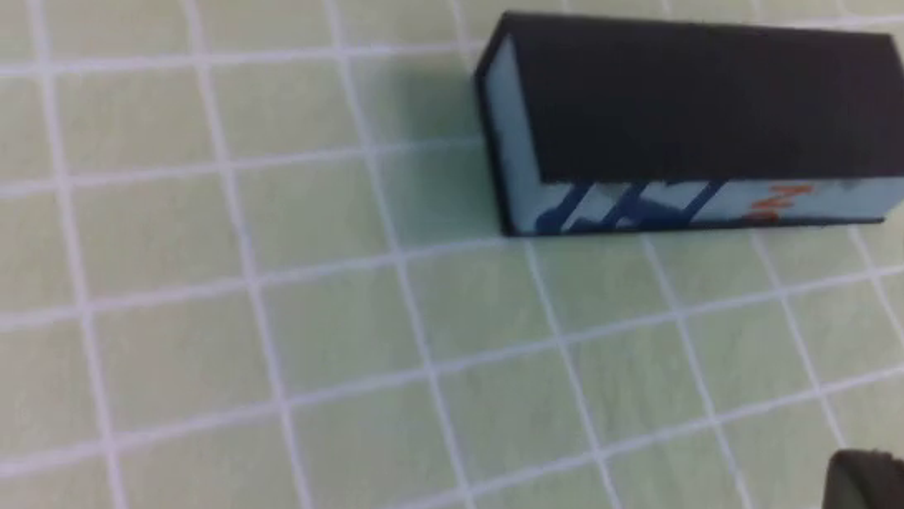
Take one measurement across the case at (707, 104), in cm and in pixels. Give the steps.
Actual size ~ 7.2 cm
Opposite edges: (704, 26), (712, 228)
Size in pixels = sqrt((712 - 704)**2 + (228 - 26)**2) = 202 px
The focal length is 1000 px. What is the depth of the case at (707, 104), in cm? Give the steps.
Distance = focal length * actual size / size in pixels = 1000 * 7.2 / 202 = 35.6 cm
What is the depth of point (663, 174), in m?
0.326
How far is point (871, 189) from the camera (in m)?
0.368
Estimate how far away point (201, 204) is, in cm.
30.9
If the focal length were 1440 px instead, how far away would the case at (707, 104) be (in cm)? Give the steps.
Distance = focal length * actual size / size in pixels = 1440 * 7.2 / 202 = 51.3 cm
